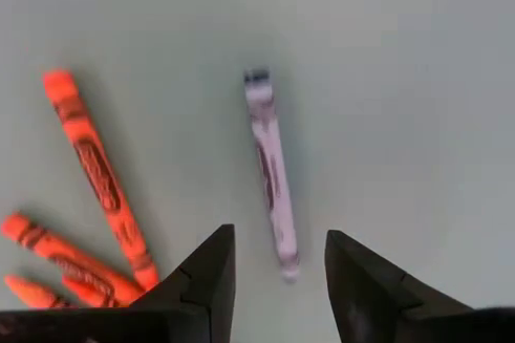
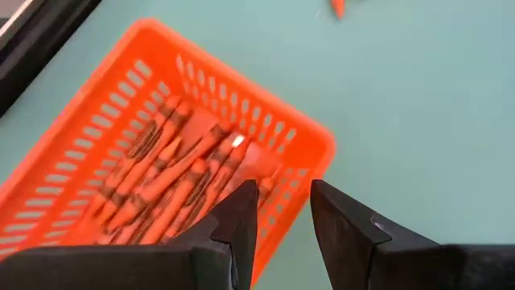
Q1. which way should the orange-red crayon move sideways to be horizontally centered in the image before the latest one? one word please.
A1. Right.

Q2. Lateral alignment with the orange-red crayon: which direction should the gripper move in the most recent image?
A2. Left.

